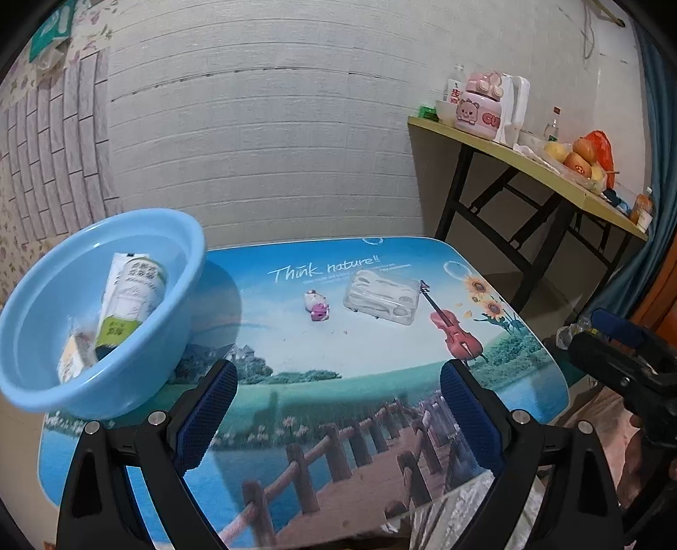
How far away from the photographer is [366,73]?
0.573 meters

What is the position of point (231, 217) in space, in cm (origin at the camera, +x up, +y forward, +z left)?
(17.9, 75.8, 33.0)

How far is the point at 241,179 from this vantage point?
0.693 m

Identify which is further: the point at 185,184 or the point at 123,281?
the point at 185,184

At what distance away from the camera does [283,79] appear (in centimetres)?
54.3

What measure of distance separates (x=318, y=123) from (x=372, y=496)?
0.776m

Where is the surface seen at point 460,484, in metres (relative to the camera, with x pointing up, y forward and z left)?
(-0.158, 0.137, -0.094)

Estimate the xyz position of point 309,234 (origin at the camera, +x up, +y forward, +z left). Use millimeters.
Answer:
(134, 867, 96)

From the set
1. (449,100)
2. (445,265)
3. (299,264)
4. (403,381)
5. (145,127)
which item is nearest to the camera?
(403,381)

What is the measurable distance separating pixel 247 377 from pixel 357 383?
0.095 m

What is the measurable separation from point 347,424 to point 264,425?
65mm

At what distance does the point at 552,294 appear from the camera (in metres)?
1.308

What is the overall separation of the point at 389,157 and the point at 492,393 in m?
0.803

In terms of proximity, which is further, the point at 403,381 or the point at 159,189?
the point at 159,189

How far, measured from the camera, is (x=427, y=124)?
0.604m

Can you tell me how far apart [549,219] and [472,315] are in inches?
49.71

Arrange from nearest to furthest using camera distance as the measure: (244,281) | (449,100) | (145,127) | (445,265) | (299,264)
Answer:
(244,281) → (299,264) → (445,265) → (145,127) → (449,100)

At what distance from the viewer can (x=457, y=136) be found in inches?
19.86

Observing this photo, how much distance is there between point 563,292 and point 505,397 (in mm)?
1662

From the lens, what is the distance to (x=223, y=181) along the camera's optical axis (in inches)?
26.80

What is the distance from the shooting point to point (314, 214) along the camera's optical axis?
82.5 centimetres

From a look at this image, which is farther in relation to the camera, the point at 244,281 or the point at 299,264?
the point at 299,264

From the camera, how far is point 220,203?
2.359ft
